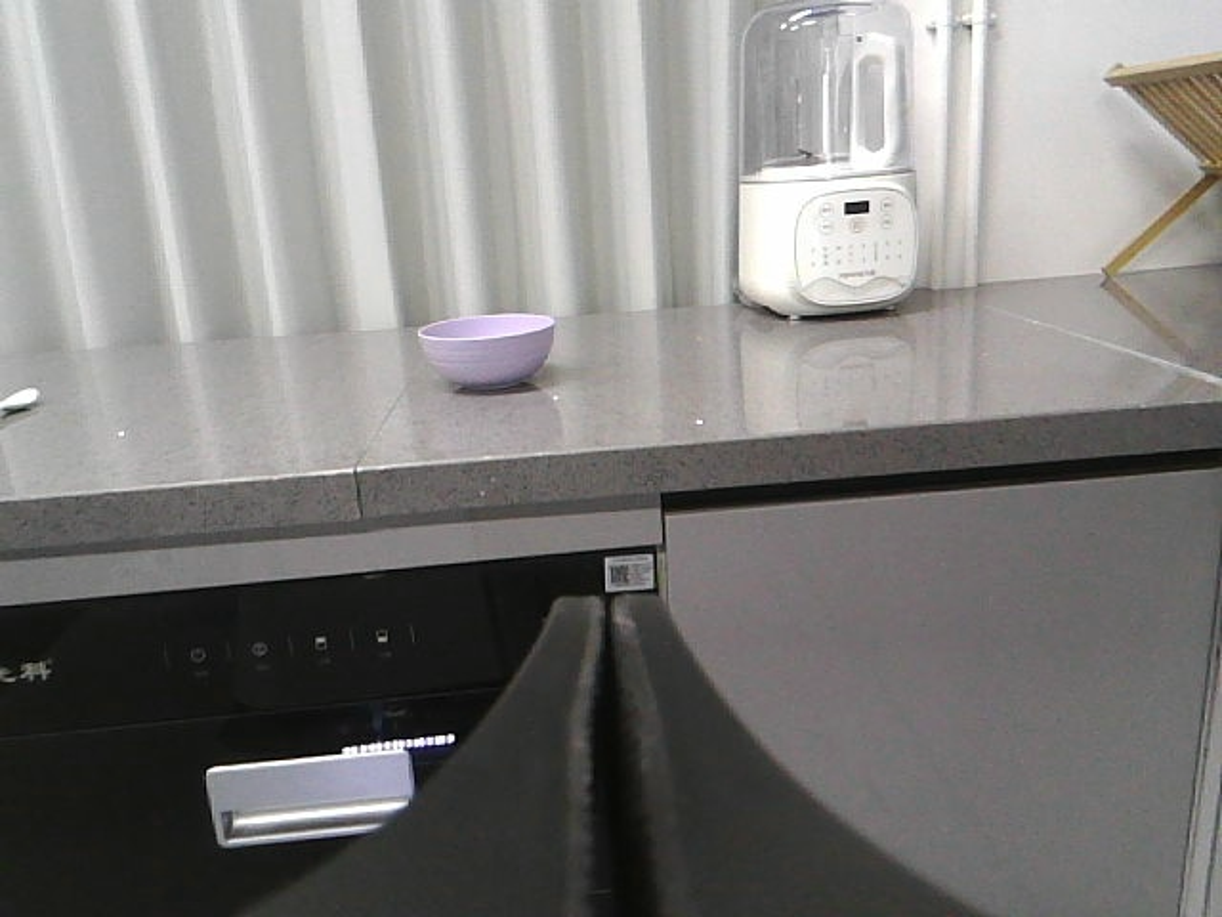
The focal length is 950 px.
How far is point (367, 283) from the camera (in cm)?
129.3
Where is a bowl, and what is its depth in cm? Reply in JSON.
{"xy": [478, 352], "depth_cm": 85.9}
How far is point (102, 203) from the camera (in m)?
1.256
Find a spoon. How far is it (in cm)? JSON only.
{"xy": [23, 400], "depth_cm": 94.9}
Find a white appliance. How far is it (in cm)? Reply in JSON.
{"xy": [825, 157], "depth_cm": 114.5}
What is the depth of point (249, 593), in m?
0.727
